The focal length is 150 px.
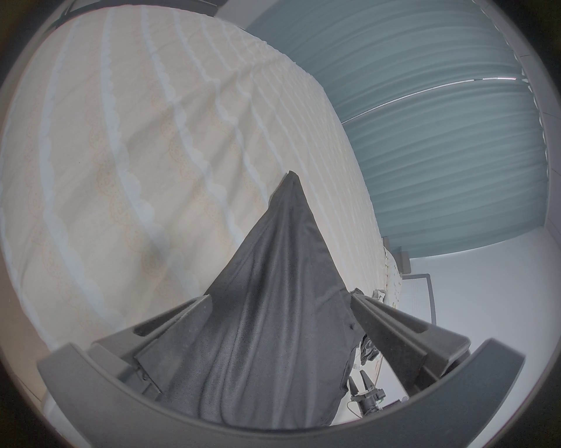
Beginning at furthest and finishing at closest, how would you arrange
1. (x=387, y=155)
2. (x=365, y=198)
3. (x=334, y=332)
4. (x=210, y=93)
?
1. (x=387, y=155)
2. (x=365, y=198)
3. (x=334, y=332)
4. (x=210, y=93)

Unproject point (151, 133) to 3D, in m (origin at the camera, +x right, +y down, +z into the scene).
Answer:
(-0.131, -0.093, 0.110)

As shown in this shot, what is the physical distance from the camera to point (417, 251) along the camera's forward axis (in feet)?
4.699

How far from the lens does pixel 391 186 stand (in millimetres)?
1269

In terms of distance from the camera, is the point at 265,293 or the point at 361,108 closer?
the point at 265,293

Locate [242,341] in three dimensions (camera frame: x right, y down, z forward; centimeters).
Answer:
(-4.3, 13.5, 14.5)

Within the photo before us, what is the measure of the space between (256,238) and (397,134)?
5.139 feet

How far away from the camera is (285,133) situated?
0.305 m

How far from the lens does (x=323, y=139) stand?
0.497 meters

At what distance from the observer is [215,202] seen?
0.160 metres

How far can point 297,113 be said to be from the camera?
38.4 cm

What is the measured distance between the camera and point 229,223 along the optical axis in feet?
0.558

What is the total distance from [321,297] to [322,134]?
546 mm

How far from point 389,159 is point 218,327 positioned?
1.646 metres

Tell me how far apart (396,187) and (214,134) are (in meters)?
1.650

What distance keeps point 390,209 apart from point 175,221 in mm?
1793

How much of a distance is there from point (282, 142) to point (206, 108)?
0.165m

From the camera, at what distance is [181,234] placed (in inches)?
5.00

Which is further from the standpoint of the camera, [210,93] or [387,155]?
[387,155]

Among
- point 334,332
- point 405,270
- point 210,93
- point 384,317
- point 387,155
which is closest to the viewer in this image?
point 384,317

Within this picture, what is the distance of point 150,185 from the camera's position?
0.111 meters

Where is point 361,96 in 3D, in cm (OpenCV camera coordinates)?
(70.6, -111.2, 97.5)

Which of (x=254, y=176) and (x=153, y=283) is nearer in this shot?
(x=153, y=283)
